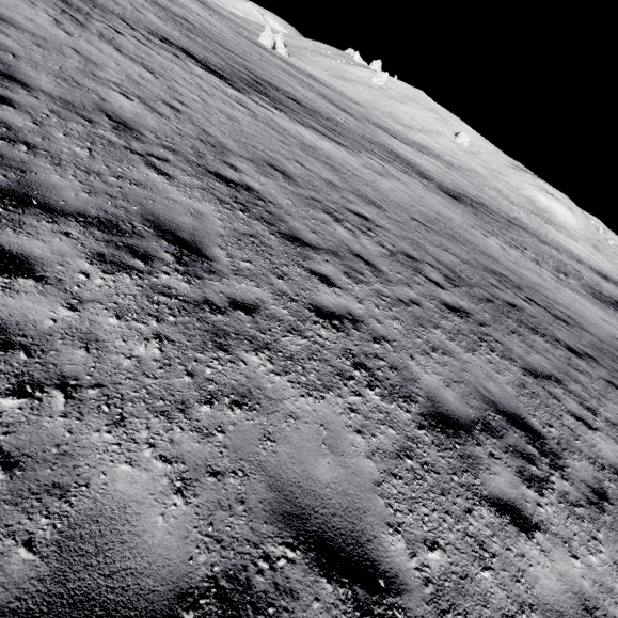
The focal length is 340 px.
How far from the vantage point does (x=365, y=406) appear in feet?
13.2

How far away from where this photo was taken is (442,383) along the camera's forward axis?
520 cm

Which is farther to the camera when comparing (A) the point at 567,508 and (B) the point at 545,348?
(B) the point at 545,348

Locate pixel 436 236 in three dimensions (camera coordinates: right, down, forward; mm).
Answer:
(4934, -2812, 13051)

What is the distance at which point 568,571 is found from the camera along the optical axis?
11.7 ft

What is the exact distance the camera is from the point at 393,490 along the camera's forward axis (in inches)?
130

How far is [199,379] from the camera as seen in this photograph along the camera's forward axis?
3240 millimetres

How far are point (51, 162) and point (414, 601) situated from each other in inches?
253

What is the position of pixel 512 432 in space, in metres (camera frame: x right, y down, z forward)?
(3.07, 1.86, 5.08)

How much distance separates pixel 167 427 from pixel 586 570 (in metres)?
4.67

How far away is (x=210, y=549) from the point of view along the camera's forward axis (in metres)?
2.28

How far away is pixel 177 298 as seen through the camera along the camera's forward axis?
3922 millimetres

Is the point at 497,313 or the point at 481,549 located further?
the point at 497,313

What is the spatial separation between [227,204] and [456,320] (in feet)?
17.6

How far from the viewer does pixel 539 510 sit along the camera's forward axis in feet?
13.3

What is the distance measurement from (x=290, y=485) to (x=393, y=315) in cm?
395

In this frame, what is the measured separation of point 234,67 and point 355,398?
27.1 meters

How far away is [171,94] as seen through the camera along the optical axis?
412 inches

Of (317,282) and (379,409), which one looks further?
(317,282)

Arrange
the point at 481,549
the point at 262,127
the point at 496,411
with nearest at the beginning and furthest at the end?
the point at 481,549 < the point at 496,411 < the point at 262,127

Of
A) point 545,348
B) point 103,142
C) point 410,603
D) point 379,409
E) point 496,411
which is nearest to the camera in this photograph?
point 410,603

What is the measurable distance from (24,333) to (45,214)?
1859 millimetres

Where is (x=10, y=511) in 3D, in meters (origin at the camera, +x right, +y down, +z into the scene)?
(-1.67, 1.14, 1.97)
